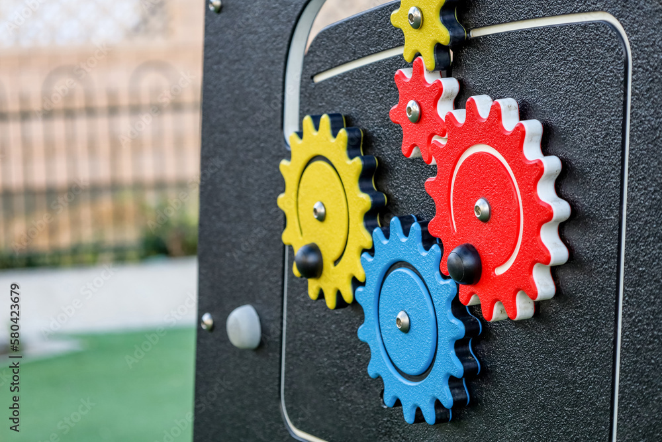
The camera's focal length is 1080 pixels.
> How broad is the black knob @ [465, 264]? In mm, please. Roughly is fine.
31 mm
> How broad is the white plastic knob @ [244, 327]? In mm, please. Roughly is fine.
47 mm
> What is the maximum extent of the blue gear @ [427, 318]? In mm, please. Roughly is fine.
176 mm
> Which one is deeper in the image, the white plastic knob @ [244, 327] or the black knob @ [465, 264]?
the white plastic knob
> How much distance separates the camera from the blue gear @ [427, 318]? In mm, please. Roughly is fine.
902 mm
